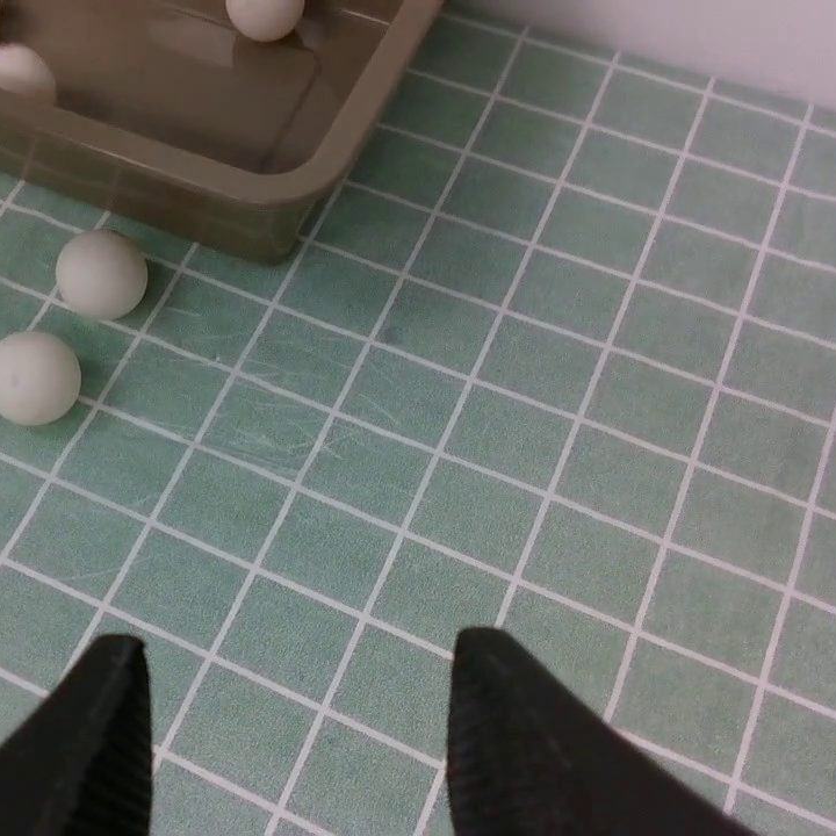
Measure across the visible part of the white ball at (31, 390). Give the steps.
True size: about 3.9 cm
Edge pixels: (31, 331), (31, 425)
Size in the image = 425 - 331 = 94 px
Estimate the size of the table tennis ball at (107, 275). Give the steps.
True size: about 4.0 cm
Edge pixels: (55, 275), (146, 275)
Size in the image = 146 - 55 = 91 px
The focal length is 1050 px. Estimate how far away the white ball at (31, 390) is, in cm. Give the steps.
Distance from the camera = focal length * true size / size in the image = 1050 * 3.9 / 94 = 43.6 cm
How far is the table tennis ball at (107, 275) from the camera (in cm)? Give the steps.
Distance from the camera = focal length * true size / size in the image = 1050 * 4.0 / 91 = 46.2 cm
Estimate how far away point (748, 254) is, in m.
0.483
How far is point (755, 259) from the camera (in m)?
0.482
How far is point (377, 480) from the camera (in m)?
0.439
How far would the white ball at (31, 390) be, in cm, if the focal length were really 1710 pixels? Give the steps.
Distance from the camera = focal length * true size / size in the image = 1710 * 3.9 / 94 = 70.9 cm
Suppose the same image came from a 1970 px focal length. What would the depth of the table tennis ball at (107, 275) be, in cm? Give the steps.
Distance from the camera = focal length * true size / size in the image = 1970 * 4.0 / 91 = 86.6 cm
